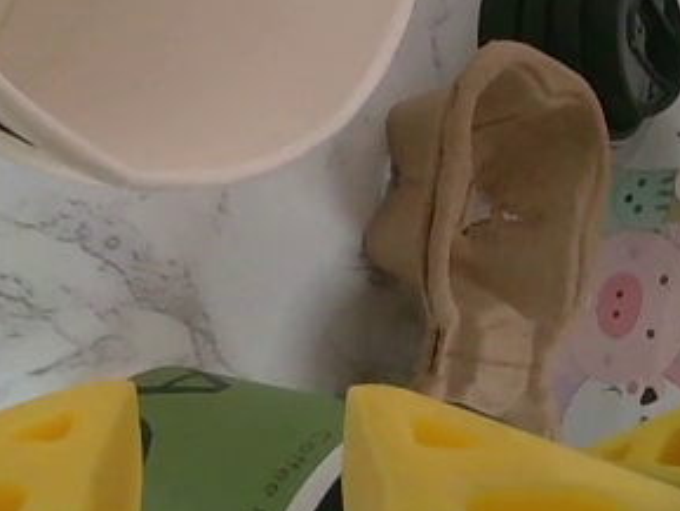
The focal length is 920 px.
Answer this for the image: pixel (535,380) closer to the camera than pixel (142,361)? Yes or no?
no
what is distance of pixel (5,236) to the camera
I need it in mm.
231
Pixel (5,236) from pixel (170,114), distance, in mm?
108
